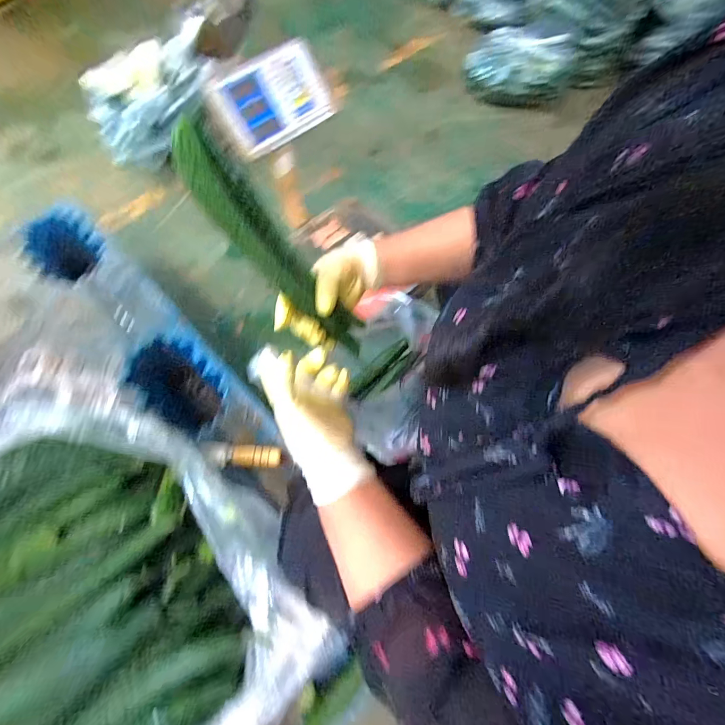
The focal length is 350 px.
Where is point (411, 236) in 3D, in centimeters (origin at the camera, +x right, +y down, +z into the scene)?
(6.1, -15.9, 44.3)

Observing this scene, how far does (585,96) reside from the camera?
1.295 m

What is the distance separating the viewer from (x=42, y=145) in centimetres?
110.6

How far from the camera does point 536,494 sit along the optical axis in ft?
0.606

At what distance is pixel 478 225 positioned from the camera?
1.274 feet

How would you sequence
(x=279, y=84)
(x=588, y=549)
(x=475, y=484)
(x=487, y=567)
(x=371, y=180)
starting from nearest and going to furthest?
(x=588, y=549), (x=487, y=567), (x=475, y=484), (x=279, y=84), (x=371, y=180)

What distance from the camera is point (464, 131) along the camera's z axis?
1303mm

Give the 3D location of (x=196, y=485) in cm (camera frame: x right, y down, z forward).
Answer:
(-22.4, 16.5, 47.4)

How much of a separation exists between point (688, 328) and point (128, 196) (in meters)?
1.581

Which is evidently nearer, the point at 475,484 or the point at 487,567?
the point at 487,567

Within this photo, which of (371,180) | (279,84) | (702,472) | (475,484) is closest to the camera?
(702,472)

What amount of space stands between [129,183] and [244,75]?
79.8cm

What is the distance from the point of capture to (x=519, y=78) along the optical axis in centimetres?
123.6

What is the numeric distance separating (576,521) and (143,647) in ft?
1.677

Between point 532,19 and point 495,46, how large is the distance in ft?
0.553

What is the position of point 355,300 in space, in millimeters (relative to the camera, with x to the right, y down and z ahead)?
(-9, -83, 465)

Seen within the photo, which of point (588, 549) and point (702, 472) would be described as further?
point (588, 549)

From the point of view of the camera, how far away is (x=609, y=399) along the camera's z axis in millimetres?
164

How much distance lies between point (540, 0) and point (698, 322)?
175.6 centimetres

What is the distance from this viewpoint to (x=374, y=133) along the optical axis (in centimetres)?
133.1

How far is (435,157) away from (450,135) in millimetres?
115

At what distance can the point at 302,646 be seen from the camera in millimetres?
427

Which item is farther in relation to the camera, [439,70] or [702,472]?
[439,70]
